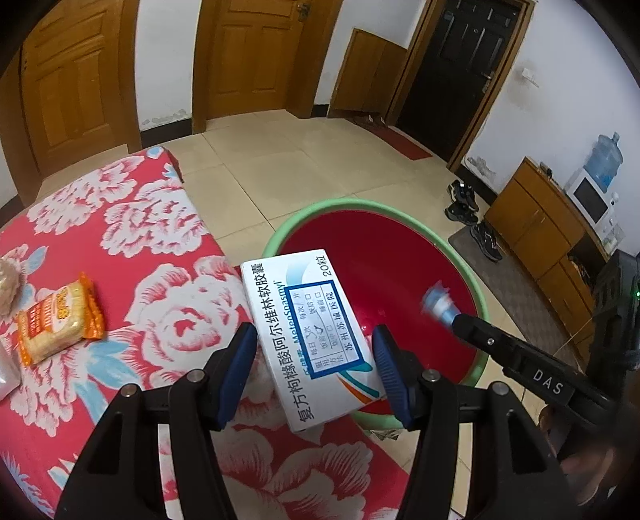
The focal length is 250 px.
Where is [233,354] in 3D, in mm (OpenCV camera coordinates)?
(-33, 35, 88)

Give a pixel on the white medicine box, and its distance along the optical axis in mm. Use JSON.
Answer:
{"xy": [310, 340], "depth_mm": 109}

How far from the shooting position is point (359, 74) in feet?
5.321

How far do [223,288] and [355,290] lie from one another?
11.25 inches

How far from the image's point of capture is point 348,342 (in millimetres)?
112

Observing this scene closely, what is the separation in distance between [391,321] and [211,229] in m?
0.758

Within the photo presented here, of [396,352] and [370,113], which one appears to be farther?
[370,113]

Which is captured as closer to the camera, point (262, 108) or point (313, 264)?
point (313, 264)

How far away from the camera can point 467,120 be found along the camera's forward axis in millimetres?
1617

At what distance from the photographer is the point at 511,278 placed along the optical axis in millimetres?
1134

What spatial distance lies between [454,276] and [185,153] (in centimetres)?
145.5

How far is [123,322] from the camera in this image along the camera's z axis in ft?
0.401

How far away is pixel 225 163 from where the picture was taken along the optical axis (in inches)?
46.10

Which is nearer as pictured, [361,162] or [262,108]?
[361,162]

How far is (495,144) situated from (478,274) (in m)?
1.268

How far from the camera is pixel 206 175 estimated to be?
3.565ft

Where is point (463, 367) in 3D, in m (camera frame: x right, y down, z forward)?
(0.145, 0.102, 0.197)

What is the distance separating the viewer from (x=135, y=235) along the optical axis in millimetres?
164
